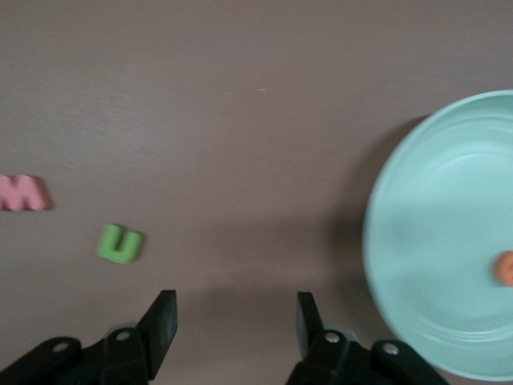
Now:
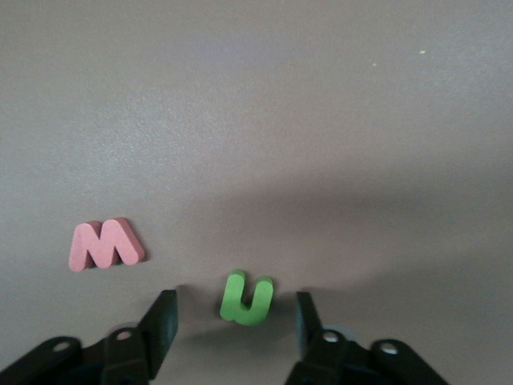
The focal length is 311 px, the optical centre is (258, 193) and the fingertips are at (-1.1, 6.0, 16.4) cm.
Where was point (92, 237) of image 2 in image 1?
[7, 186]
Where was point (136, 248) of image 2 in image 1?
[43, 199]
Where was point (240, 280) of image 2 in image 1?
[116, 230]
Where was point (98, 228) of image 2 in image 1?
[13, 180]
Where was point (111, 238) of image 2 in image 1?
[22, 189]
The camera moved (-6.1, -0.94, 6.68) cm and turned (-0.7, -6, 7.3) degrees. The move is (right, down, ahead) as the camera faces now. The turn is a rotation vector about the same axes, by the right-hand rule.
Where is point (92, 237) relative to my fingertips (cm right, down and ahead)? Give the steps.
In image 1: (7, 186)
Lens distortion: small, but the parallax is too slight for a reliable depth
Estimated depth ~ 15.3 cm
Right of the camera = (x - centre x) * depth / focal length = (92 - 258) * 15.3 / 311 = -8.2 cm
Down from the camera = (y - centre y) * depth / focal length = (237 - 193) * 15.3 / 311 = 2.2 cm
From the fingertips = (right, down, depth) - fingertips = (-8.2, 2.2, 15.3) - (-1.1, 6.0, 16.4) = (-7.1, -3.8, -1.1) cm
Between the fingers? no
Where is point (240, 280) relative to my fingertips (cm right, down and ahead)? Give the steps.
In image 1: (116, 230)
Lens distortion: small
With the camera's turn undone = (116, 230) rotated by (0.7, 6, -7.3) degrees = (159, 240)
Shift in x = 159 - 240 = -81 px
Pixels from centre = 159 - 258 = -99 px
Depth = (focal length * move right - pixels from centre * move ahead) / shift = (311 * (-6.1) - (-99) * 6.68) / (-81) = (-1897.1 - (-661.32)) / (-81) = -1235.78 / (-81) = 15.3 cm
Right of the camera = (x - centre x) * depth / focal length = (240 - 258) * 15.3 / 311 = -0.9 cm
Down from the camera = (y - centre y) * depth / focal length = (280 - 193) * 15.3 / 311 = 4.3 cm
From the fingertips = (right, down, depth) - fingertips = (-0.9, 4.3, 15.3) - (-1.1, 6.0, 16.4) = (0.2, -1.7, -1.1) cm
Between the fingers? no
